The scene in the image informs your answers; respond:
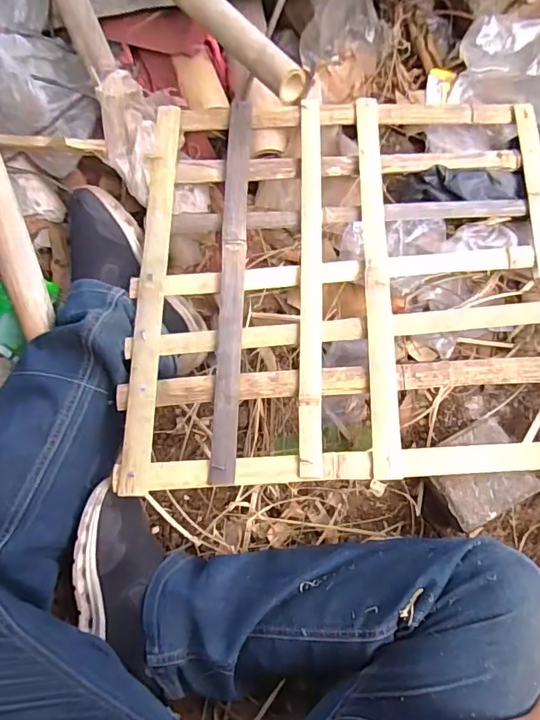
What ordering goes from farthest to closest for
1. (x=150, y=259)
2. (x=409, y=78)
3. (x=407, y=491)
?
(x=409, y=78) > (x=150, y=259) > (x=407, y=491)

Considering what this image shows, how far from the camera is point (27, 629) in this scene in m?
0.446

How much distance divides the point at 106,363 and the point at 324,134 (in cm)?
46.9

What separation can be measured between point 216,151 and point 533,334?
1.717 ft

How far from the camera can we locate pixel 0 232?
2.060 ft

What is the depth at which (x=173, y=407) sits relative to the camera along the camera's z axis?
671mm

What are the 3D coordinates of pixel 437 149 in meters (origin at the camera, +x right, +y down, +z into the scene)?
(0.252, -0.303, 0.742)

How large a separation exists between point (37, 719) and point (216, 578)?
198 mm

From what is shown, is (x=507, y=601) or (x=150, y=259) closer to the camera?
(x=507, y=601)

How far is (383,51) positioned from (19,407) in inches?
28.72

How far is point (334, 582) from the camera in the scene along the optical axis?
0.471 metres

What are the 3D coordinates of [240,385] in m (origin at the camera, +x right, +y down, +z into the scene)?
(-0.031, 0.033, 0.553)

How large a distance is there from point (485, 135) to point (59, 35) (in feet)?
2.042

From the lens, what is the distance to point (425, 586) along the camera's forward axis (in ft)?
1.325

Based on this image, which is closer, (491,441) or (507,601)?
(507,601)

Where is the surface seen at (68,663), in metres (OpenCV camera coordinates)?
(-0.190, 0.289, 0.439)

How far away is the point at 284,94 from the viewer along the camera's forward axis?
2.063 feet

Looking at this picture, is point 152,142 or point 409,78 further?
point 409,78

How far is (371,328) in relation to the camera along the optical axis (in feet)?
1.840

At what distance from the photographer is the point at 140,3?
781mm

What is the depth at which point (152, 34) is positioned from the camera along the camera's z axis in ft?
2.574

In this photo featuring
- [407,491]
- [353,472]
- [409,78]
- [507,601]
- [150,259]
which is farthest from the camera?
[409,78]

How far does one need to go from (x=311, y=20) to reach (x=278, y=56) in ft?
0.631
